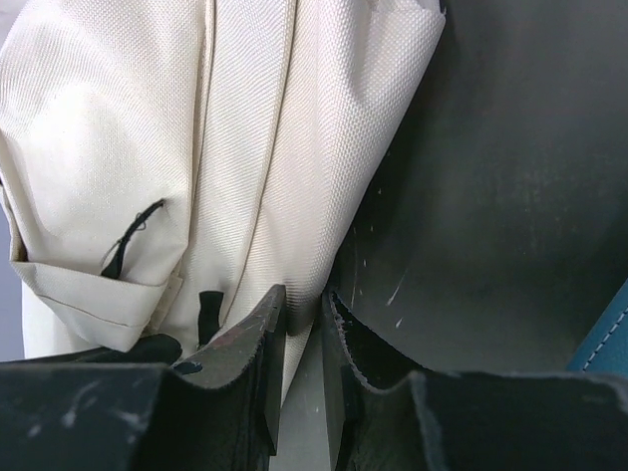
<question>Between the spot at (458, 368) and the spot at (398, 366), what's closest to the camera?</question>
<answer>Closer: the spot at (398, 366)</answer>
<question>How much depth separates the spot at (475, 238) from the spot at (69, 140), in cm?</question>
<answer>by 3.3 cm</answer>
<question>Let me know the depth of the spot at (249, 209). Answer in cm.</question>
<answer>It's roughly 15.4 cm from the lens.</answer>
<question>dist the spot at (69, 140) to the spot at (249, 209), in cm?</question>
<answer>That's roughly 8.6 cm.</answer>
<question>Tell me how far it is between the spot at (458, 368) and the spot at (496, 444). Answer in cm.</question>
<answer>About 12.1 cm, straight-line.</answer>
